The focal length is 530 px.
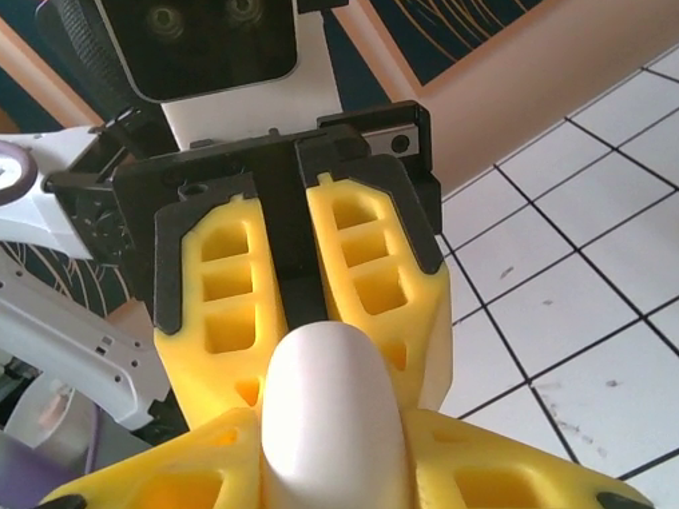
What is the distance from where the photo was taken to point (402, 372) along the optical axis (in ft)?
0.340

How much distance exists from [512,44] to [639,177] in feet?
0.852

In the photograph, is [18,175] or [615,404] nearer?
[18,175]

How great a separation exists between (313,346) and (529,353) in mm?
411

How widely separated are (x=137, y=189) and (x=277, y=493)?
3.98 inches

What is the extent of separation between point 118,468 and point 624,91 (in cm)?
69.0

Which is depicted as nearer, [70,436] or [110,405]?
[110,405]

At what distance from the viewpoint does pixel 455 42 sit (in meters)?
0.662

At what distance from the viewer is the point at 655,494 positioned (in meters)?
0.329

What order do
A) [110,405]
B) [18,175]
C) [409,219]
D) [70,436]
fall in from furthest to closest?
[70,436] > [110,405] > [18,175] > [409,219]

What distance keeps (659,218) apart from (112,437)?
66.9 cm

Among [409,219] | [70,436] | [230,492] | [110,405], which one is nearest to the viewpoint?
[230,492]

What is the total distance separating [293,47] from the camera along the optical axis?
132 millimetres

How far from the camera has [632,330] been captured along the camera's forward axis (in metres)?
0.409

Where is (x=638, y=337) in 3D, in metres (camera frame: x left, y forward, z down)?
(-0.226, 0.403, 0.063)

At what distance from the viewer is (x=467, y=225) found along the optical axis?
61.9cm

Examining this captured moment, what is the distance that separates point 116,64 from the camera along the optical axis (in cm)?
20.7

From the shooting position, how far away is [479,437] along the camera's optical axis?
0.079 meters

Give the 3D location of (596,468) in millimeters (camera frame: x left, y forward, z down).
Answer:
(-172, 358, 143)

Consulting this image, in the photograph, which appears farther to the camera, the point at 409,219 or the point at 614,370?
the point at 614,370

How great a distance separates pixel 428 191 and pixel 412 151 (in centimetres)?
1.4

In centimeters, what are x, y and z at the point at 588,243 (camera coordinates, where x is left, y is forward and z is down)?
(-23.2, 49.5, -1.0)

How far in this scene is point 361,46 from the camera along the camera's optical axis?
649 mm
